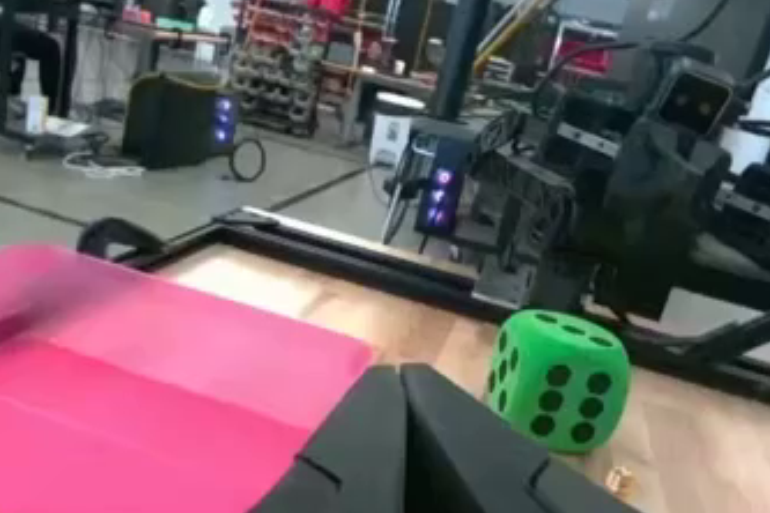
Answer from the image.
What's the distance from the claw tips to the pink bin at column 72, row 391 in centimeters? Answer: 39.9 centimetres
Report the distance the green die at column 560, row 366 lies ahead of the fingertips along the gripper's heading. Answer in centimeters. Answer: 34.9 centimetres
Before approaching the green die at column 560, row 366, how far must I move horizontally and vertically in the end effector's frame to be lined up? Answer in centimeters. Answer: right: 14.0 centimetres; down: 18.0 centimetres
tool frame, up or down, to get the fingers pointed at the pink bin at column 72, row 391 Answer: down
